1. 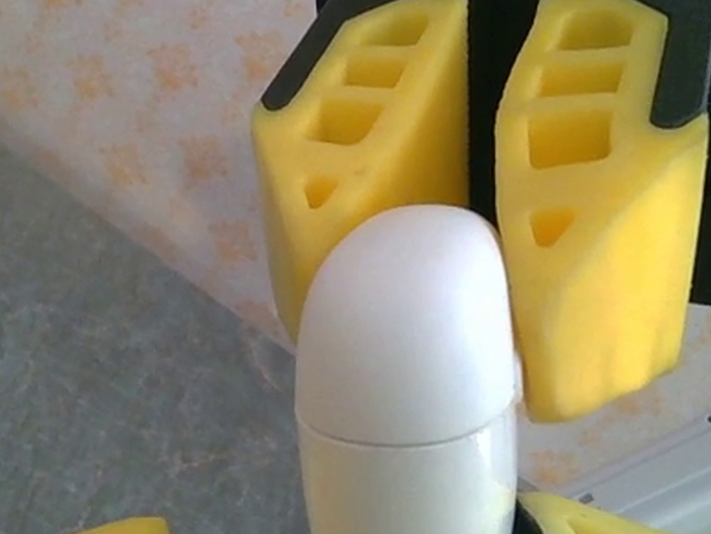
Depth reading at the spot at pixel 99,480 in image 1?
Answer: 49.7 cm
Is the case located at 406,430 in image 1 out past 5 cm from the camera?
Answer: Yes
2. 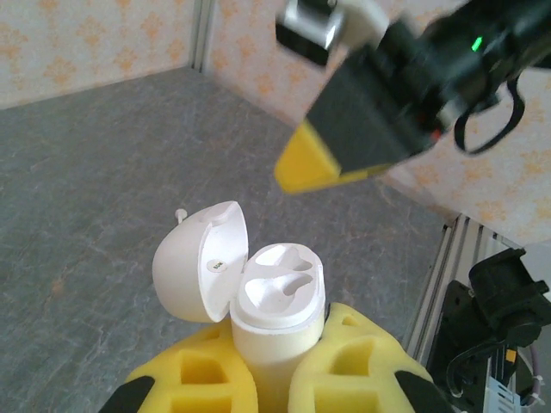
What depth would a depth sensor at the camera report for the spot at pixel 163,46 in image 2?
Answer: 77.3 cm
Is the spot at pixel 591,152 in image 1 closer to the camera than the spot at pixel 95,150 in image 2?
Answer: Yes
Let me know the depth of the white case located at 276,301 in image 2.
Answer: 7.7 cm
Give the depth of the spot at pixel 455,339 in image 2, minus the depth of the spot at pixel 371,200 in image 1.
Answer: 35.7 cm
